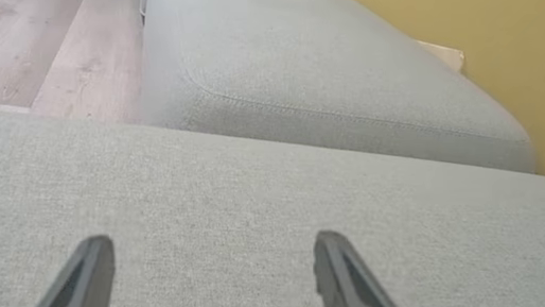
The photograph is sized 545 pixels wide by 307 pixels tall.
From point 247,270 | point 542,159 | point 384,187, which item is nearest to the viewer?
point 247,270

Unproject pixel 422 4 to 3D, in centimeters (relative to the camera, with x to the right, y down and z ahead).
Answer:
(34.5, -34.4, 129.4)

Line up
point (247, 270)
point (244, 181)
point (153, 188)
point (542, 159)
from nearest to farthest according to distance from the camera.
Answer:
point (247, 270) → point (153, 188) → point (244, 181) → point (542, 159)

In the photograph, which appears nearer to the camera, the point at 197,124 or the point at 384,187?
the point at 384,187

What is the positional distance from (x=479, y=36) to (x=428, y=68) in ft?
0.69

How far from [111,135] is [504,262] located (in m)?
0.31

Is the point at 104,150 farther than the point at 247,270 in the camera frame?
Yes

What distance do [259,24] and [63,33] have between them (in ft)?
3.77

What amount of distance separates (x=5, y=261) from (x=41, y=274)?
0.02 meters

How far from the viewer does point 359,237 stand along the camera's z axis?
0.34m

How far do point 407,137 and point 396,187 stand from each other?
317 mm

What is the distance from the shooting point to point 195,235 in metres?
0.31

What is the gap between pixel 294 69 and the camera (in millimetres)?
751

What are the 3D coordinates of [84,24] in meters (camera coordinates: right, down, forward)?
(-0.705, -0.482, 1.920)

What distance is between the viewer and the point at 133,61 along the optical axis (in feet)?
5.60

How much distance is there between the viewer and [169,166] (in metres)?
0.38

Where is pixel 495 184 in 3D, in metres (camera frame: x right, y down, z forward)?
(0.203, 0.030, 0.500)

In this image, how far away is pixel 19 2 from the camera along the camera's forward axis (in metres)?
2.00

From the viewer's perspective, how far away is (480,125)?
78.6cm

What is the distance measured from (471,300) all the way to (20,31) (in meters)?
1.75

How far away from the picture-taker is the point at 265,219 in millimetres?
338

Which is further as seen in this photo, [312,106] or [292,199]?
[312,106]

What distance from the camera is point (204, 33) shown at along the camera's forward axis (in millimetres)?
839
